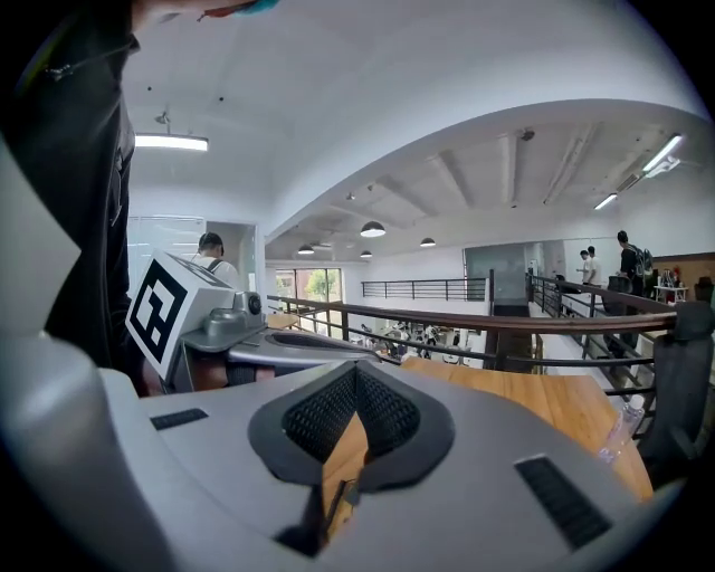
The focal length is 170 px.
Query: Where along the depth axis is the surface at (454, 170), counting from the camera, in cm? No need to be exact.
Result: 325 cm
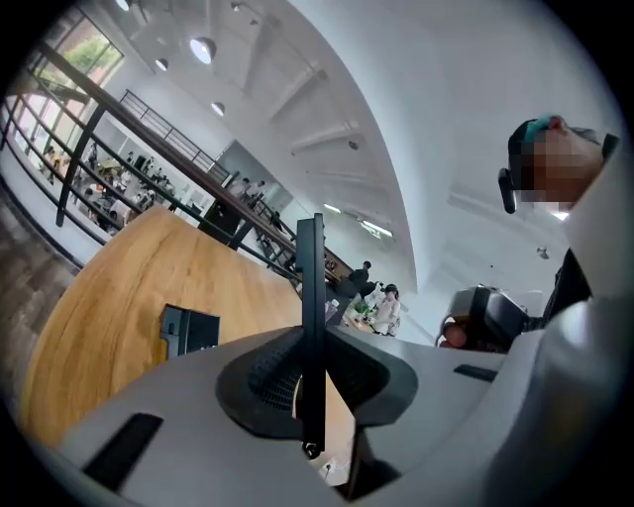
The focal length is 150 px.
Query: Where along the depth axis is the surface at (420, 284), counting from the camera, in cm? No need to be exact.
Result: 336 cm
